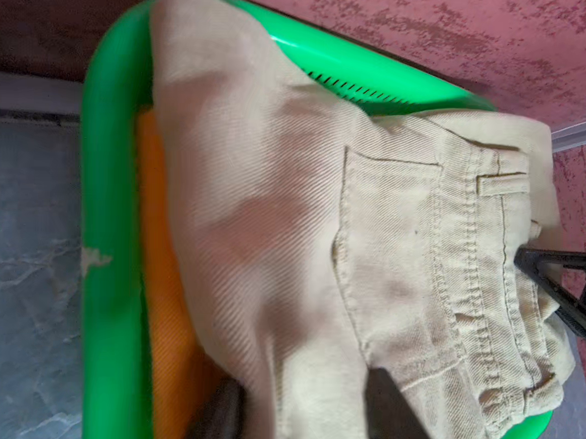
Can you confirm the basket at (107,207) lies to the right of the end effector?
Nope.
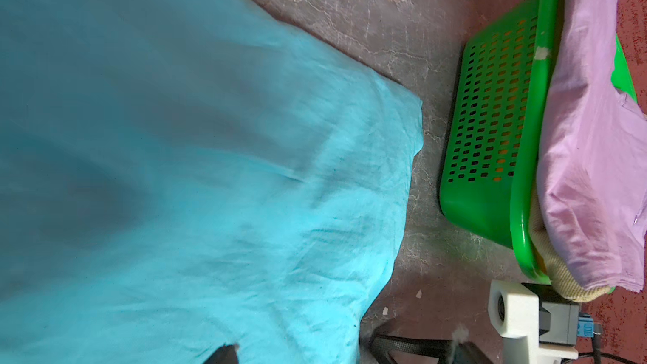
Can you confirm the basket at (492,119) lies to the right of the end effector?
Yep.
